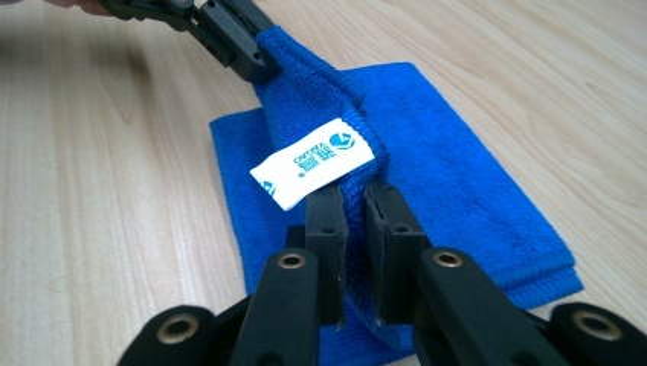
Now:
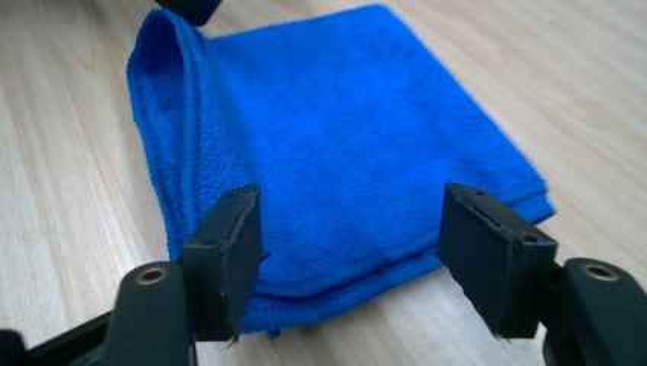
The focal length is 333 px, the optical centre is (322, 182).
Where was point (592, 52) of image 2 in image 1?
[632, 119]
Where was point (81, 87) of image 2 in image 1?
[118, 140]
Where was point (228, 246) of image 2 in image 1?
on the gripper
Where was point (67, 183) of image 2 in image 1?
[94, 235]
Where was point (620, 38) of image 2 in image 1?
out of view
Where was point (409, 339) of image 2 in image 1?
out of view
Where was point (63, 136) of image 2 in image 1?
[96, 187]
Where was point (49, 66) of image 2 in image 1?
[94, 118]
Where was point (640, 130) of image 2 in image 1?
out of view
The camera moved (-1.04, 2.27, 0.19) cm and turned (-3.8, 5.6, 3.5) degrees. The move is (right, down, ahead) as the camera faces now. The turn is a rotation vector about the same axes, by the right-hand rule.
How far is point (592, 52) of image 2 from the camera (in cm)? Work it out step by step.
Same point in image 1: (632, 119)
Lens distortion: small
Without the rotation = (632, 119) rotated by (3.8, -5.6, -3.5) degrees = (576, 85)
Parallax in y = 85 - 52 = 33 px
Pixels from centre = 85 - 182 = -97 px
Depth = (focal length * move down - pixels from centre * move ahead) / parallax = (333 * 2.27 - (-97) * 0.19) / 33 = (755.91 - (-18.43)) / 33 = 774.34 / 33 = 23.5 cm
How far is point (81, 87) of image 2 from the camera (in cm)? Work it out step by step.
Same point in image 1: (118, 140)
Lens distortion: small
Without the rotation = (118, 140) rotated by (3.8, -5.6, -3.5) degrees = (65, 128)
Parallax in y = 128 - 87 = 41 px
Pixels from centre = 128 - 182 = -54 px
Depth = (focal length * move down - pixels from centre * move ahead) / parallax = (333 * 2.27 - (-54) * 0.19) / 41 = (755.91 - (-10.26)) / 41 = 766.17 / 41 = 18.7 cm
